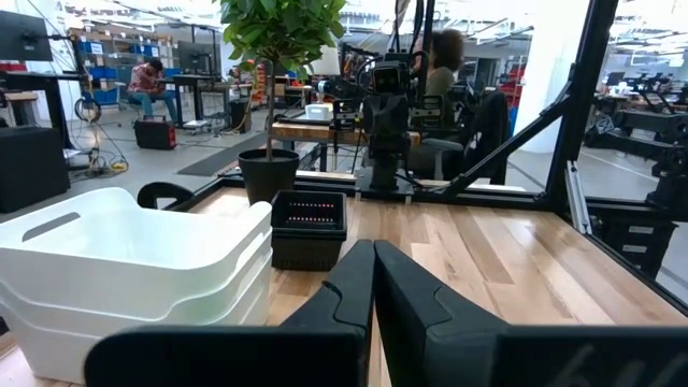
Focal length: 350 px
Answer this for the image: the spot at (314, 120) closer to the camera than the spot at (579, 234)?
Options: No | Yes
No
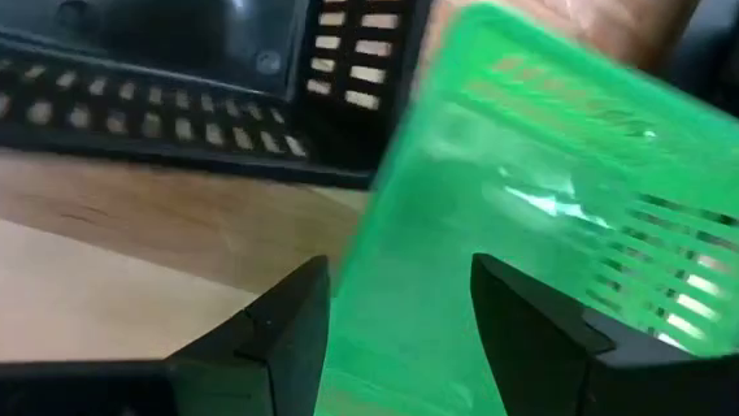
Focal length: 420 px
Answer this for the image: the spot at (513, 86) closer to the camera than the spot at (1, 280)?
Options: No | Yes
No
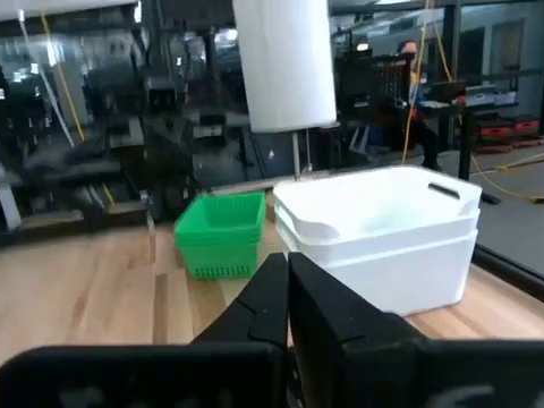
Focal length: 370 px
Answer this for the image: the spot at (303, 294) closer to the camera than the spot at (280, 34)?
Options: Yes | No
Yes
